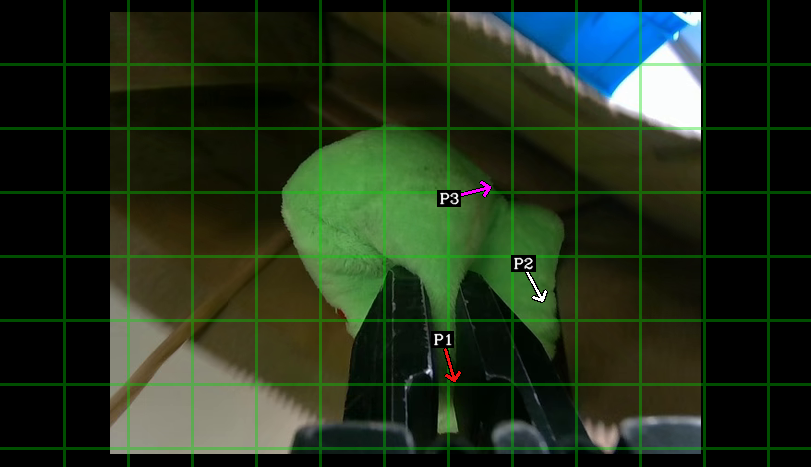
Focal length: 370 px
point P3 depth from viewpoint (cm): 11.4
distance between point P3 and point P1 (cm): 6.2
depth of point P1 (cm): 7.4
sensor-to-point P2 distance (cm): 11.5
